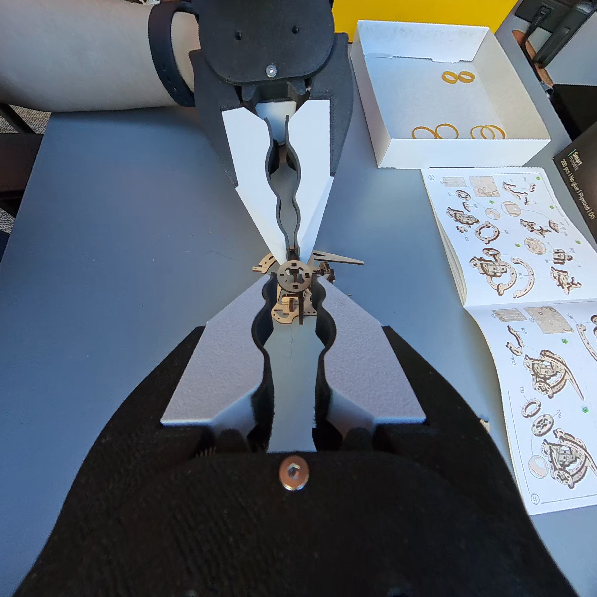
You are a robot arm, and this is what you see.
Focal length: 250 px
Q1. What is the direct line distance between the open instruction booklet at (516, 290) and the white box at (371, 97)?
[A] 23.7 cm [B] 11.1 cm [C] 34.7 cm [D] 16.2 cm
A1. [A]

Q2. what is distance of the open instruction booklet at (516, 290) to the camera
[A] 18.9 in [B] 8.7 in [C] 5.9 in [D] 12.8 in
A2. [B]

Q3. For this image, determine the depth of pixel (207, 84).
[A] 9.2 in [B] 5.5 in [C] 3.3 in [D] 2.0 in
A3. [B]

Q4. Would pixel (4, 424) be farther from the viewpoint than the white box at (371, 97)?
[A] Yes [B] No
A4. [B]

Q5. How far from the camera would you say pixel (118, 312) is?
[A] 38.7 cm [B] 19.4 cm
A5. [B]

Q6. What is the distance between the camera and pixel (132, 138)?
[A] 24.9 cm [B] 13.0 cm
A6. [A]

